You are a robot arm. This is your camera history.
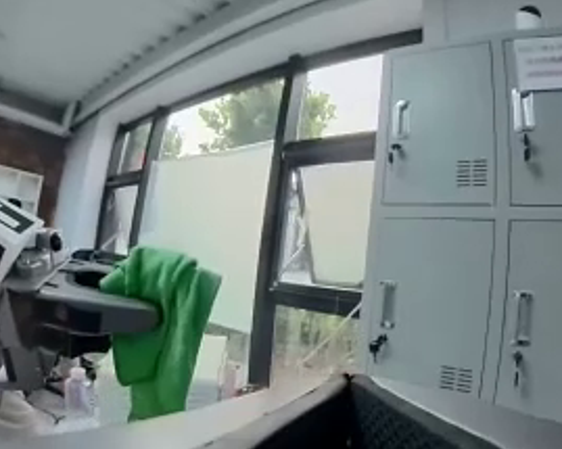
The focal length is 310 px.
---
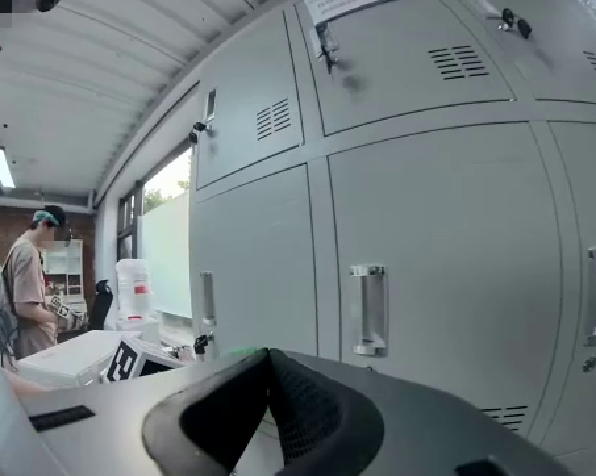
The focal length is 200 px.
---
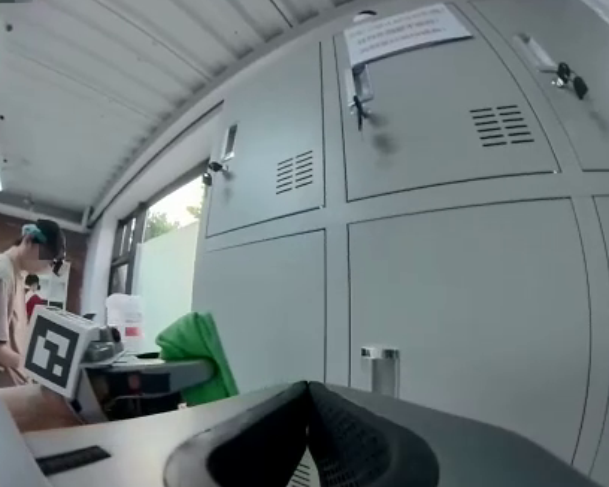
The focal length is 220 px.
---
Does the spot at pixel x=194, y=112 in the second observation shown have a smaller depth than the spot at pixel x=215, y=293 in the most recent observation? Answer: no
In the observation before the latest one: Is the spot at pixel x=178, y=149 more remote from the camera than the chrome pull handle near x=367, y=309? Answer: yes
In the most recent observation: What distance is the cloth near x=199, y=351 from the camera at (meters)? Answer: 0.205
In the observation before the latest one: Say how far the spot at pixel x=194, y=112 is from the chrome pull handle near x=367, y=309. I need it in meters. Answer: 1.945
